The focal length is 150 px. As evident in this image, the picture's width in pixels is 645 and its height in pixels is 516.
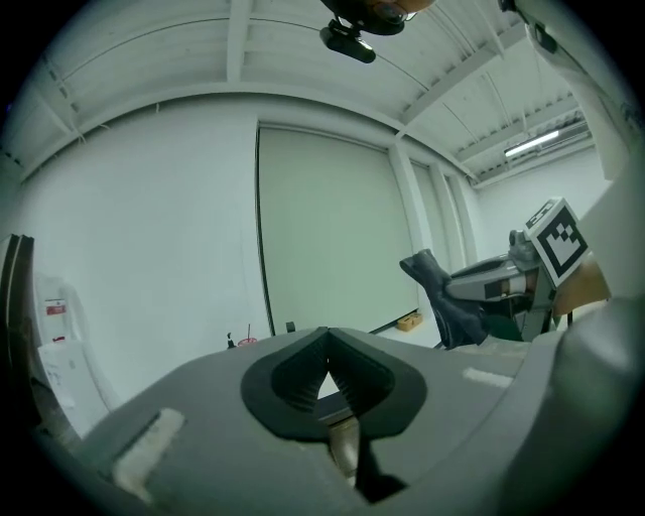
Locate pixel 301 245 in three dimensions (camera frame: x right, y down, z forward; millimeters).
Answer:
(-165, -73, 1158)

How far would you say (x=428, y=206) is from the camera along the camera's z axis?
6.487ft

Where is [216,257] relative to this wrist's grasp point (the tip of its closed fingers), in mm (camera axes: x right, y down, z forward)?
(-617, -38, 652)

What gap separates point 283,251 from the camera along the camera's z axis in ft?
3.63

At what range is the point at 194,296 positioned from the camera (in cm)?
68.7

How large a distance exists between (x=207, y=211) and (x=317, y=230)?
798 mm

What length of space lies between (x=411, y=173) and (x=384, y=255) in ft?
3.85

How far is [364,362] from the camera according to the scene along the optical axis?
6.8 centimetres

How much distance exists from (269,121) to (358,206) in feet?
3.88

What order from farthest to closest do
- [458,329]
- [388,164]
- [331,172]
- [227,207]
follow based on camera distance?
[388,164]
[331,172]
[227,207]
[458,329]

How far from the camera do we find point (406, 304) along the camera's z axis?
1.50m

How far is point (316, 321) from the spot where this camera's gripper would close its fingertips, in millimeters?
1133

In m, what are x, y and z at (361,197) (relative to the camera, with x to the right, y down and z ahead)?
(0.375, -0.572, 1.425)

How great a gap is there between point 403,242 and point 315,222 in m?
1.03

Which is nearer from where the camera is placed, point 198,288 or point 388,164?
point 198,288

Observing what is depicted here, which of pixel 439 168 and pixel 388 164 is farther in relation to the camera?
pixel 439 168

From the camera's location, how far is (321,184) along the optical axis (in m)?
1.28

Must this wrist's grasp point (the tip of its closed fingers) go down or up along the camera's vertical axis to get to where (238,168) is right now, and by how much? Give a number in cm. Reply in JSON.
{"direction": "up", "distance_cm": 63.6}

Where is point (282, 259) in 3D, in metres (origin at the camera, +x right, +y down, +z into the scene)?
(-0.299, 0.034, 1.097)

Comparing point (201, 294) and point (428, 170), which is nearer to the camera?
point (201, 294)

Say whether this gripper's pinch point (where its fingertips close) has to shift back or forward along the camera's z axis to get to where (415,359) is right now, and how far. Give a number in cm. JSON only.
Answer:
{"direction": "back", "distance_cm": 5.3}

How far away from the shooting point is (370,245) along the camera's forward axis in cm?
139.6

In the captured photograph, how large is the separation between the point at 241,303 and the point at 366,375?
0.89m

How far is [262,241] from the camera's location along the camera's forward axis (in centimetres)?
105.7

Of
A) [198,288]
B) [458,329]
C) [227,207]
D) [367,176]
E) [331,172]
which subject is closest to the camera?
[458,329]

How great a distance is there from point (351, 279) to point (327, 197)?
749mm

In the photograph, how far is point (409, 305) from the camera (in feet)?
4.97
